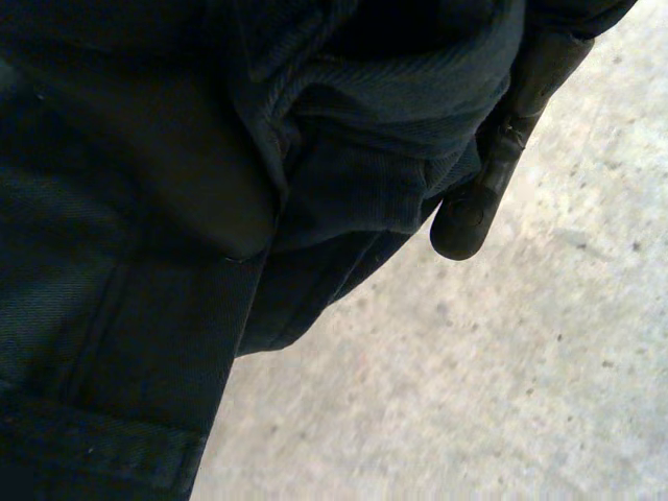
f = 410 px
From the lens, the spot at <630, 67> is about 22.4 inches away.
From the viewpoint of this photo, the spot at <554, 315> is 20.0 inches away.
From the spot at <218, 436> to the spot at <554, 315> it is 18.2 inches.
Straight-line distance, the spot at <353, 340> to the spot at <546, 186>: 13.0 inches.
